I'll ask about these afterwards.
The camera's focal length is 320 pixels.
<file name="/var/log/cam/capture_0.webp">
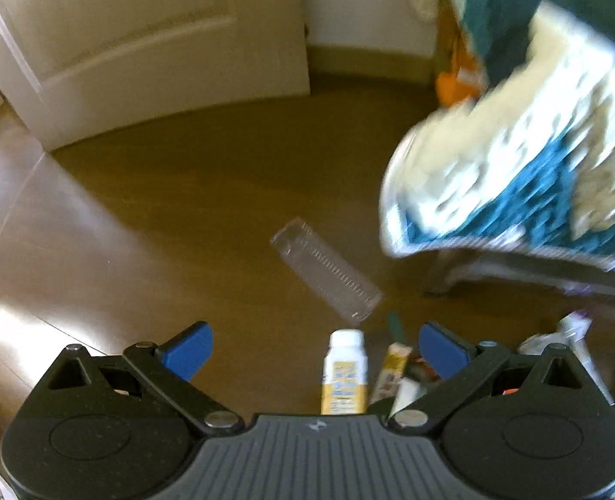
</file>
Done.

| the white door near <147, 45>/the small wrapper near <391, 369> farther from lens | The white door. |
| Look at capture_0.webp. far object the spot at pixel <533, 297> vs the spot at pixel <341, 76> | The spot at pixel <341, 76>. |
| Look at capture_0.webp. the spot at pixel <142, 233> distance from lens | 526 mm. |
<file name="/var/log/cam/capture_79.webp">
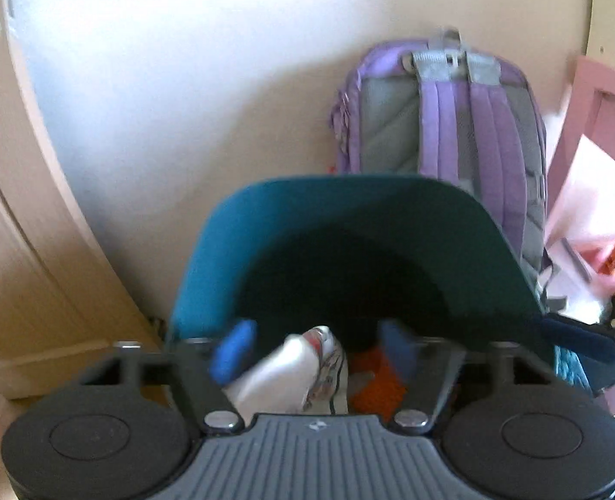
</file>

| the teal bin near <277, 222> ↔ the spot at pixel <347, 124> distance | 195 mm. |
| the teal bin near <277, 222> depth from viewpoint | 302 mm. |
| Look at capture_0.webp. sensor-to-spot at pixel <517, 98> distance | 117 mm. |
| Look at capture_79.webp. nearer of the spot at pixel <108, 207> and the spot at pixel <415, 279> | The spot at pixel <415, 279>. |
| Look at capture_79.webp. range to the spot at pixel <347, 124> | 407 mm. |
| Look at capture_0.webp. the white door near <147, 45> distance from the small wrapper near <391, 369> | 708 mm. |
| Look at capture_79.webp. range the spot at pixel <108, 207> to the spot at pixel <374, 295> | 530 mm. |
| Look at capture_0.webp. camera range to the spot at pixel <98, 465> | 39 mm. |
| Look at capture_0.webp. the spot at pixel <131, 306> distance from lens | 468 mm. |
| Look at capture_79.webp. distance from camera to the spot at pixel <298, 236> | 318 mm. |
